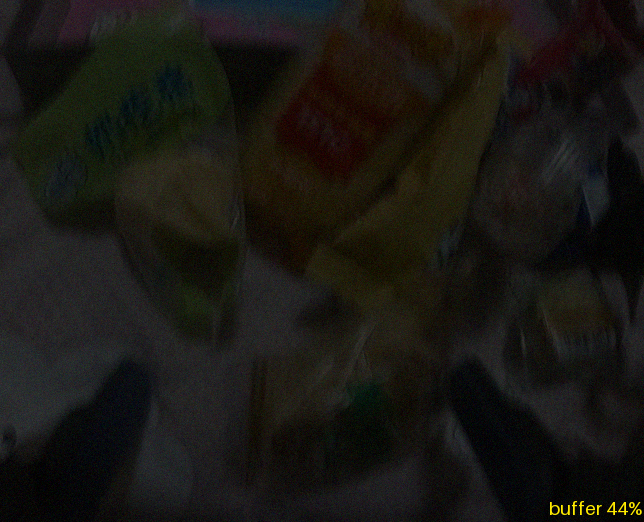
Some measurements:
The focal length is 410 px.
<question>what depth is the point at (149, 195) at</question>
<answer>9.5 cm.</answer>
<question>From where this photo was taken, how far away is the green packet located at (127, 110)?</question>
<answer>10.1 cm.</answer>
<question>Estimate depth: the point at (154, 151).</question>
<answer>10.8 cm.</answer>
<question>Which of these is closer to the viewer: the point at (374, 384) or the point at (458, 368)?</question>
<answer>The point at (374, 384).</answer>
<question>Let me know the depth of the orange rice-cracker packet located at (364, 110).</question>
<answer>10.3 cm.</answer>
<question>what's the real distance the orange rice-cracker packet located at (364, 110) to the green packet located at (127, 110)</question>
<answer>6.7 cm.</answer>
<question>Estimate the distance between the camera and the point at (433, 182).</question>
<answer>9.9 cm.</answer>
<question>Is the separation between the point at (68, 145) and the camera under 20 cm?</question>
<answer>Yes.</answer>
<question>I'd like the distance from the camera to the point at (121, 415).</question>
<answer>8.8 cm.</answer>
